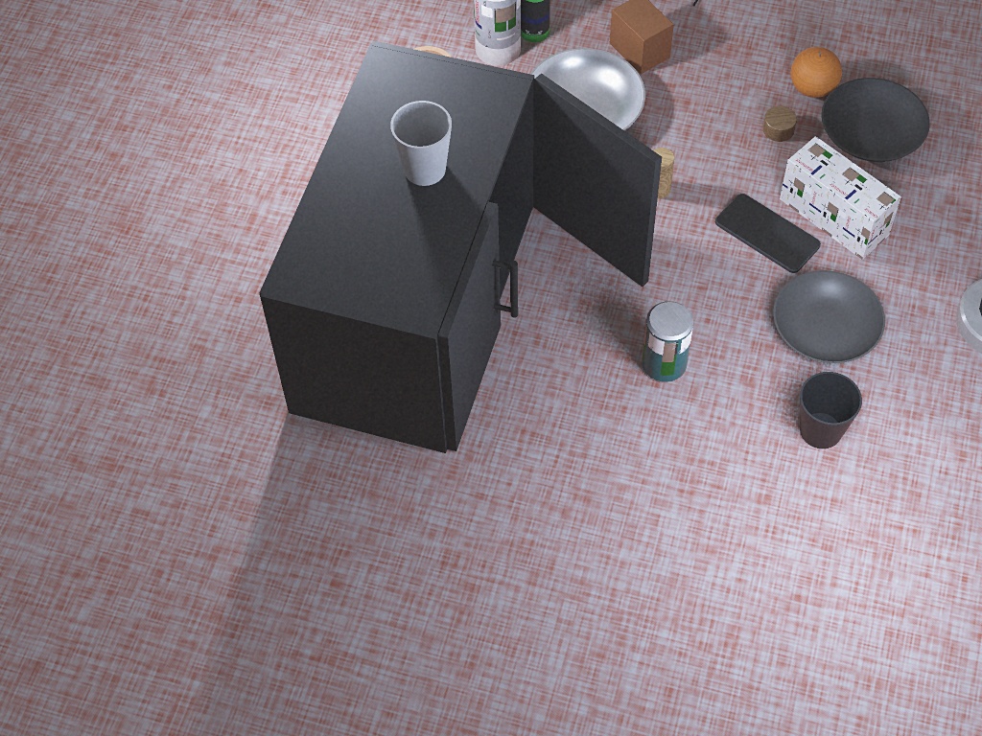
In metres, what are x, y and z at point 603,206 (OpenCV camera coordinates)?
(0.165, -0.237, 2.441)

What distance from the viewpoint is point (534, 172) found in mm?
2525

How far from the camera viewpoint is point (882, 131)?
104.91 inches

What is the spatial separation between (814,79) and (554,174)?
48.5cm

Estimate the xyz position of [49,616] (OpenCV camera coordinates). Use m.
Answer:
(-0.599, 0.337, 2.258)

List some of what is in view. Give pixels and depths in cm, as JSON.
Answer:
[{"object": "box", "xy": [641, 34], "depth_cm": 268.1}, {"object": "cup", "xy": [828, 408], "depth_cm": 238.6}]

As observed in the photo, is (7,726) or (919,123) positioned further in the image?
(919,123)

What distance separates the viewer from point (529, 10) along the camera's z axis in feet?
8.92

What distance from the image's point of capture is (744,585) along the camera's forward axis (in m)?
2.26

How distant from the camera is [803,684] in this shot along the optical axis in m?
2.19

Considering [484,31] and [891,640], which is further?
[484,31]

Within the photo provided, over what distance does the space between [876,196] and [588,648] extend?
811 mm

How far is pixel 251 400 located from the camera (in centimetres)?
243.1

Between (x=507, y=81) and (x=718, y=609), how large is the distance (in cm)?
78.8

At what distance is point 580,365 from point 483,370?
0.14 m

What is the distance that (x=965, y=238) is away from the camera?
255.8 cm

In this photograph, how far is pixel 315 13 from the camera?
9.272 feet

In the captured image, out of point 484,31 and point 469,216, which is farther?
point 484,31
